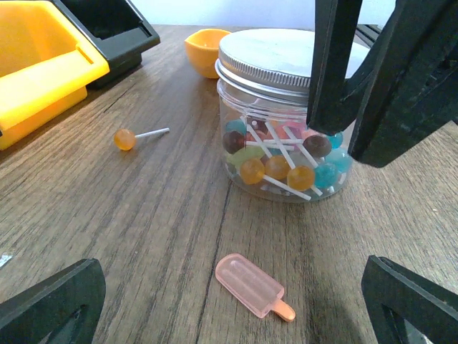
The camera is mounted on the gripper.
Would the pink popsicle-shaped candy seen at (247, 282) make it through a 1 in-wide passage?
Yes.

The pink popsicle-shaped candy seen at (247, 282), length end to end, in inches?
1.4

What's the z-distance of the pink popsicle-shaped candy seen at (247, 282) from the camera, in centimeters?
11.0

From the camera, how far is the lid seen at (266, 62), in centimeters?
11.9

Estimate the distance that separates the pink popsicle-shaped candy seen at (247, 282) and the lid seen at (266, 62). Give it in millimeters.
91

